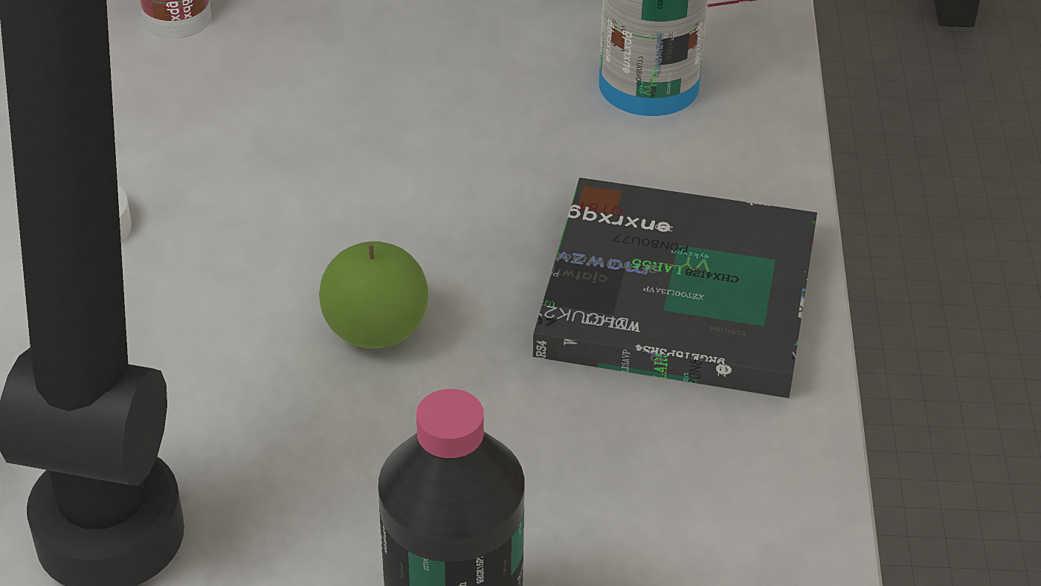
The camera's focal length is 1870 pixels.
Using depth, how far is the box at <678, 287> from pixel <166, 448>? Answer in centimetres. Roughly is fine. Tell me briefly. As the crow flies, the box at <678, 287> to pixel <166, 448> is 30 centimetres.
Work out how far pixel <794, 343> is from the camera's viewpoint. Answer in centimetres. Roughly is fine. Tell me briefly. Pixel <794, 343> is at a depth of 106 centimetres.
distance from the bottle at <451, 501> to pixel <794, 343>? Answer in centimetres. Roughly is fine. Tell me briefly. A string stretched from the bottle at <451, 501> to pixel <794, 343> would measure 29 centimetres.
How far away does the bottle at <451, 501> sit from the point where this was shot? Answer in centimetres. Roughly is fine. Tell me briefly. From the lens, the bottle at <451, 501> is about 84 centimetres away.
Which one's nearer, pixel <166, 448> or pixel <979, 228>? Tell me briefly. Comparing how far pixel <166, 448> and pixel <979, 228> are from the camera, the nearer is pixel <166, 448>.
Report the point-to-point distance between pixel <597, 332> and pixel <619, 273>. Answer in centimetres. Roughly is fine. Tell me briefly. The distance separating pixel <597, 332> and pixel <619, 273> is roughly 5 centimetres.
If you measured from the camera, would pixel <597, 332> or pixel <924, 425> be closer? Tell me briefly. Pixel <597, 332> and pixel <924, 425> differ in depth, and the closer of them is pixel <597, 332>.
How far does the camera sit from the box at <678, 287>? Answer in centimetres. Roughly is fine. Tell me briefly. From where the picture was taken, the box at <678, 287> is about 109 centimetres away.
